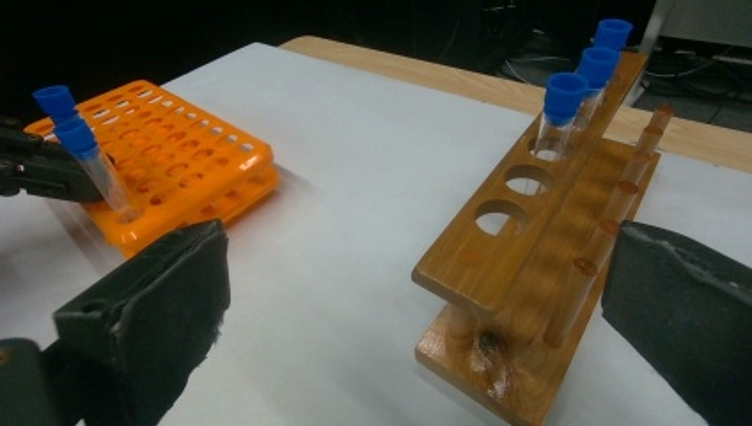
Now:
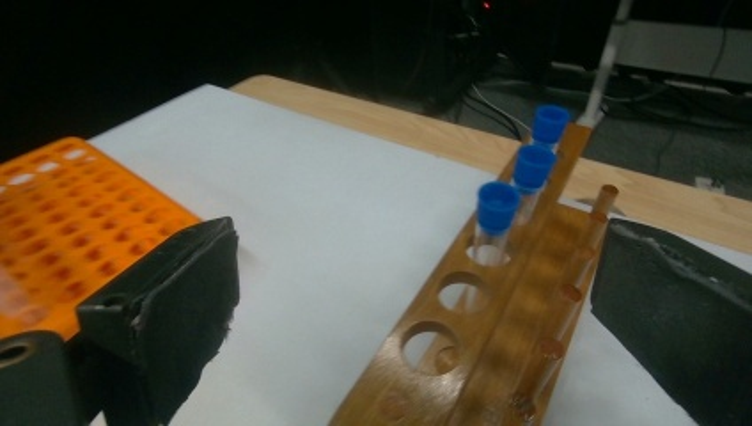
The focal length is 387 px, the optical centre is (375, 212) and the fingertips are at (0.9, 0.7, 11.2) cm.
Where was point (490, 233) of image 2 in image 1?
[556, 123]
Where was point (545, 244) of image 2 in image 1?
[593, 171]
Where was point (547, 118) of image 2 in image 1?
[609, 28]
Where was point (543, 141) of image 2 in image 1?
[607, 46]
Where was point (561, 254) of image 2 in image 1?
[609, 181]
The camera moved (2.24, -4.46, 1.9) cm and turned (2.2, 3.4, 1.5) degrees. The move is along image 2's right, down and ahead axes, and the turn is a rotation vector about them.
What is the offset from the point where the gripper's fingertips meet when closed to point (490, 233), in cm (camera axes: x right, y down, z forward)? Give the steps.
Match in image 1: (556, 123)
Lens distortion: small
With the camera's turn undone = (556, 123) rotated by (-2.2, -3.4, -1.5) degrees = (525, 136)
Parallax in y = 136 - 233 = -97 px
Pixels from centre = 136 - 212 = -76 px
Depth = (focal length · move down - pixels from centre · move ahead) / parallax = (387 · (-4.46) - (-76) · 1.9) / (-97) = (-1726.02 - (-144.4)) / (-97) = -1581.62 / (-97) = 16.3 cm
Right of the camera = (x - centre x) · depth / focal length = (490 - 375) · 16.3 / 387 = 4.8 cm
Down from the camera = (y - centre y) · depth / focal length = (233 - 212) · 16.3 / 387 = 0.9 cm
From the fingertips = (right, down, depth) - fingertips = (4.8, 0.9, 16.3) - (0.9, 0.7, 11.2) = (3.9, 0.2, 5.1) cm
Between the fingers? no
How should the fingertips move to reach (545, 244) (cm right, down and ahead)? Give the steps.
Match in image 1: (593, 171)
Lens distortion: small
With the camera's turn undone = (593, 171) rotated by (-2.2, -3.4, -1.5) degrees = (562, 182)
Parallax in y = 182 - 244 = -62 px
Pixels from centre = 182 - 212 = -30 px
Depth = (focal length · move down - pixels from centre · move ahead) / parallax = (387 · (-4.46) - (-30) · 1.9) / (-62) = (-1726.02 - (-57)) / (-62) = -1669.02 / (-62) = 26.9 cm
Right of the camera = (x - centre x) · depth / focal length = (545 - 375) · 26.9 / 387 = 11.8 cm
Down from the camera = (y - centre y) · depth / focal length = (244 - 212) · 26.9 / 387 = 2.2 cm
From the fingertips = (right, down, depth) - fingertips = (11.8, 2.2, 26.9) - (0.9, 0.7, 11.2) = (10.9, 1.5, 15.7) cm
Between the fingers? no
